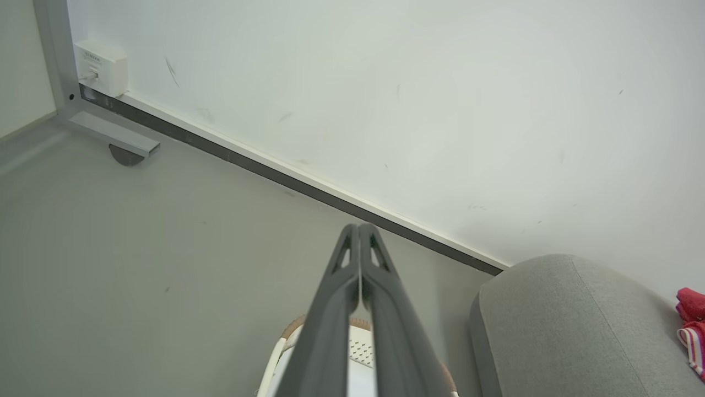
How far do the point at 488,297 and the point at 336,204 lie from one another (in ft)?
1.553

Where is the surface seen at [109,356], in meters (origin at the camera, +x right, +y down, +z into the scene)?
(-0.364, 0.218, 0.385)

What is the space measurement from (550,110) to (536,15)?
0.200 metres

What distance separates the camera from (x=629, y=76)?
517 mm

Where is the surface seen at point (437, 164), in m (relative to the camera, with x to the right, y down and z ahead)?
(0.223, -0.125, 0.699)

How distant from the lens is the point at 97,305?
41.8cm

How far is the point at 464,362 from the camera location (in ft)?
2.176

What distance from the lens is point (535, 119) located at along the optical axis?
59.7 centimetres

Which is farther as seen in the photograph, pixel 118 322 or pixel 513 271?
pixel 513 271

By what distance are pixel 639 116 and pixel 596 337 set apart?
1.649 ft

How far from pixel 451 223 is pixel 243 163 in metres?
0.638

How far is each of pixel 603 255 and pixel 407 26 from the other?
0.941 m

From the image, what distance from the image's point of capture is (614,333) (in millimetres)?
419

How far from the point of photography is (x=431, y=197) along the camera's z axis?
2.533ft

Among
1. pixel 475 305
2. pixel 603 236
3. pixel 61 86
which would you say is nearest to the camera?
pixel 61 86

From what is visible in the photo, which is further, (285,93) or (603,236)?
(603,236)

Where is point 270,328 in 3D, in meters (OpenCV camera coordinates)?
(-0.159, 0.227, 0.519)

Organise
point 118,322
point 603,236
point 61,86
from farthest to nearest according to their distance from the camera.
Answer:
point 603,236
point 61,86
point 118,322

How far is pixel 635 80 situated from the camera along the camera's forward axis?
0.521 metres

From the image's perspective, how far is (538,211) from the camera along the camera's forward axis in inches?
30.06

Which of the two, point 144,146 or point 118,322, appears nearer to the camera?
point 118,322

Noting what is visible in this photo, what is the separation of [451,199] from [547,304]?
0.349 m

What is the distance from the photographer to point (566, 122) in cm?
59.4
